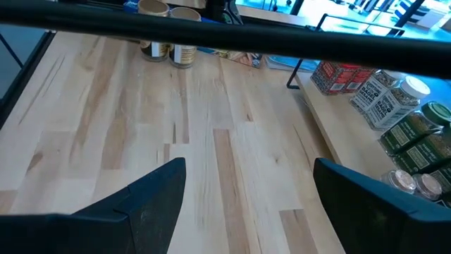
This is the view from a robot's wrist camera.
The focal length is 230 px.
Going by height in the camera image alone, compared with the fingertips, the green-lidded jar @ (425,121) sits higher.
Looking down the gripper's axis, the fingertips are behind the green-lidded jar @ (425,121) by 25 centimetres.
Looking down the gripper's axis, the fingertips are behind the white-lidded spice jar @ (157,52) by 41 centimetres.
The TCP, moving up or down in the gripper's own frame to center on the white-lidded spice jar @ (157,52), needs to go 4 centimetres up.
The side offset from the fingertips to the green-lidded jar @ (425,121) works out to 31 centimetres right.
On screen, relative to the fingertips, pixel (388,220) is lower.
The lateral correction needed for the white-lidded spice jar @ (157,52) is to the left.
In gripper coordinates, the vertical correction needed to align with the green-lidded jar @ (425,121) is 6 centimetres down.
